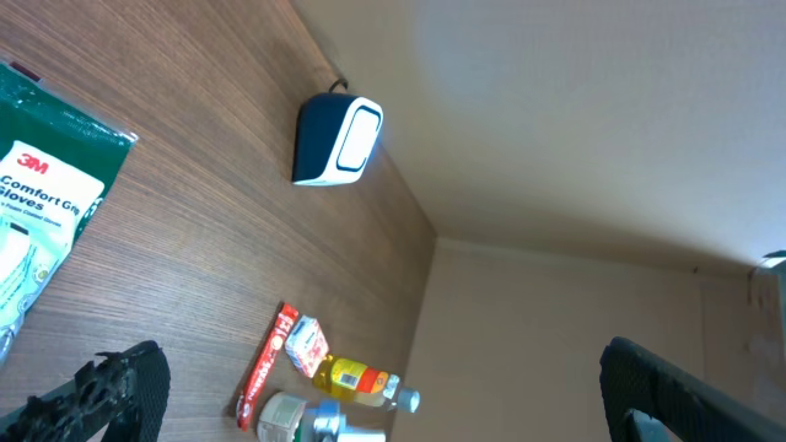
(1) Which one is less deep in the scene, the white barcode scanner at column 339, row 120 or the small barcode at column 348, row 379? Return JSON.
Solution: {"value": "white barcode scanner"}
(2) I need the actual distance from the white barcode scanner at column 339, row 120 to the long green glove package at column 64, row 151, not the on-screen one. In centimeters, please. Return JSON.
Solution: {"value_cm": 26.5}
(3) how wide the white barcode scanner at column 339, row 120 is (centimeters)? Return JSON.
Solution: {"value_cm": 9.9}
